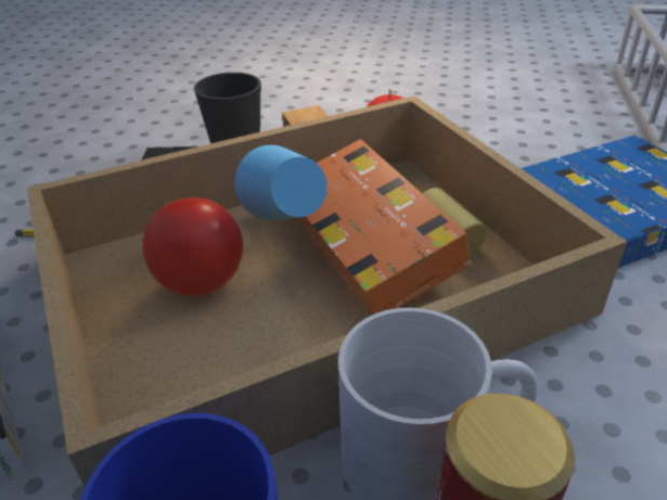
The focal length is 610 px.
<question>Is the box at [383, 231] farther from the camera than the cup at [232, 110], or is it the other way around? Use a full sentence.</question>
<answer>In terms of distance to the camera, between the box at [383, 231] and the cup at [232, 110] the larger belongs to the cup.</answer>
<question>What depth would a depth sensor at the camera report for the surface at [418, 231]? Use a full sentence.</question>
<answer>The distance between the lens and the surface at [418, 231] is 19.6 inches.</answer>
<question>Need depth of the mug at [409, 384] from the camera. Use a full sentence.</question>
<answer>Along the camera's viewing axis, the mug at [409, 384] is 16.2 inches out.</answer>
